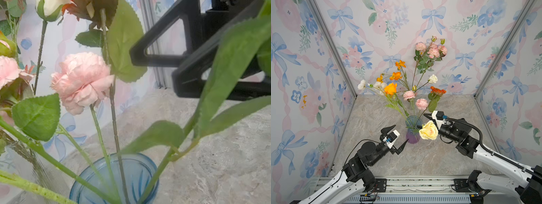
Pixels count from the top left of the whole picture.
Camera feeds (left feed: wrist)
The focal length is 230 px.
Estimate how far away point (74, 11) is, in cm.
31.5
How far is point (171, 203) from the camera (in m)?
0.478
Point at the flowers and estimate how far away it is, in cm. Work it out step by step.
Position in the image: (80, 82)
Edge pixels: (66, 56), (96, 103)
Size in the image = sqrt((96 - 66)^2 + (103 - 56)^2) = 56 px
True size ≈ 6.1 cm
Depth = focal length * true size / size in the image = 230 * 6.1 / 56 = 25.1 cm
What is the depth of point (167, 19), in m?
0.203
